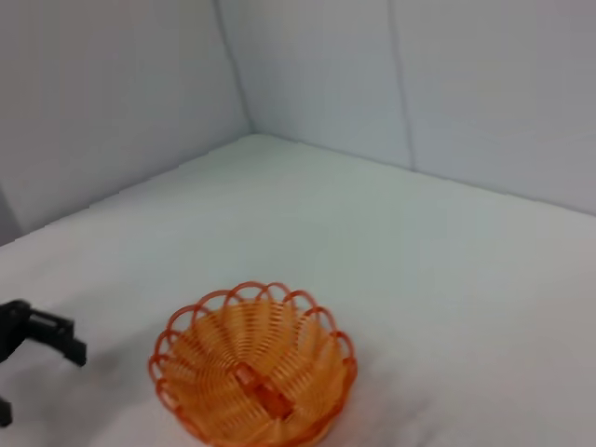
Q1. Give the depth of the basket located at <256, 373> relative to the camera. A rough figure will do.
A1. Roughly 43 cm.

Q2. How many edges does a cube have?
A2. A cube has twelve edges.

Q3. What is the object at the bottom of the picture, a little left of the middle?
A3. It is an orange woven basket with a looped rim.

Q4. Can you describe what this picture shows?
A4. An orange woven basket with a small red object inside sits on a white surface in front of pale walls, with part of a black gripper at the left edge.

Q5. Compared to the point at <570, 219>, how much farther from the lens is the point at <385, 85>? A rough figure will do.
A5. Roughly 14 cm.

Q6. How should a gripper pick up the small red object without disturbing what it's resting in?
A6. Come down from above with the fingers on either side of its long edges, close gently, and lift straight up.

